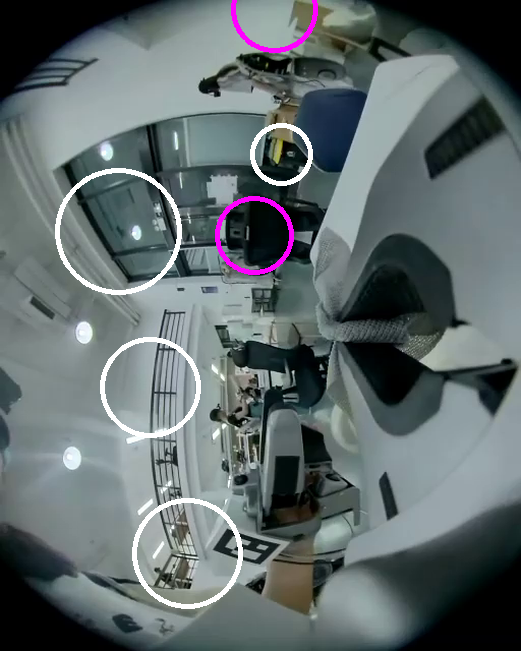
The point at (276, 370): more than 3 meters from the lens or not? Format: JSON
{"result": false}
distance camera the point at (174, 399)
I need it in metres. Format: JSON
{"result_m": 3.54}
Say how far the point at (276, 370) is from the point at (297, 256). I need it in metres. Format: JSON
{"result_m": 1.19}
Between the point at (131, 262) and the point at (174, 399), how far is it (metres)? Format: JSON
{"result_m": 3.80}
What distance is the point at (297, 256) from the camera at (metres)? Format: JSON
{"result_m": 1.23}
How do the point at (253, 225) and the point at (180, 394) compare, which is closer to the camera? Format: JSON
{"result": "point at (253, 225)"}
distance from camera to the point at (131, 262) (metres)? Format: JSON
{"result_m": 3.13}
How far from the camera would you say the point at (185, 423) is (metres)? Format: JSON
{"result_m": 3.12}
